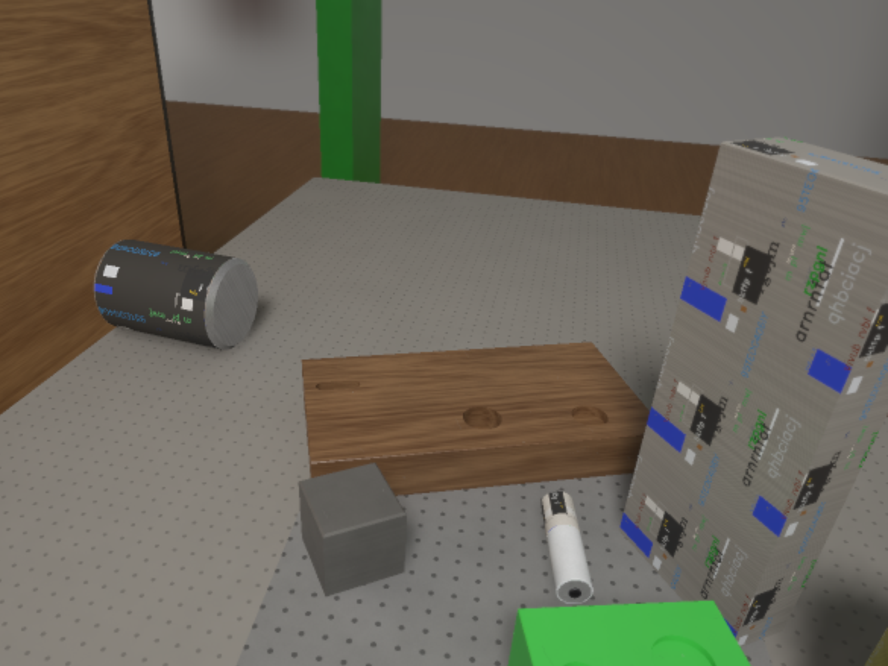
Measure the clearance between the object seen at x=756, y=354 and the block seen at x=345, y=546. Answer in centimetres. 12.8 centimeters.
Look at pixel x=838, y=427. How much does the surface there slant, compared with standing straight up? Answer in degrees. 0°.
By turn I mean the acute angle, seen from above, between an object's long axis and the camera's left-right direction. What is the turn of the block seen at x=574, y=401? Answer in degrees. 13°.
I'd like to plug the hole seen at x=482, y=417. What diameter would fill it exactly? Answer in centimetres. 2.5 centimeters.
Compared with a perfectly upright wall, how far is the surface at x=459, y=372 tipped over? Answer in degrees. 90°.
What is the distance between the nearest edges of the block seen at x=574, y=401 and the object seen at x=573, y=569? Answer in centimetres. 2.7 centimeters.
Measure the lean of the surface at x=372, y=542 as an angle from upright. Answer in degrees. 0°.
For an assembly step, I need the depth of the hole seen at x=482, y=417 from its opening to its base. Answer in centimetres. 1.6 centimeters.
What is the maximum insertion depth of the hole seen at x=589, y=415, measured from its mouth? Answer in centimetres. 0.7 centimeters.
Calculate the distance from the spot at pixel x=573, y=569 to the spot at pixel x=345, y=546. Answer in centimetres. 11.4 centimeters.
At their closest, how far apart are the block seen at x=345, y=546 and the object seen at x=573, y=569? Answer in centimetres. 7.6 centimeters.
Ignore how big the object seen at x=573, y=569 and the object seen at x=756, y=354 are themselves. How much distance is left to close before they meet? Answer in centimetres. 2.6 centimeters.
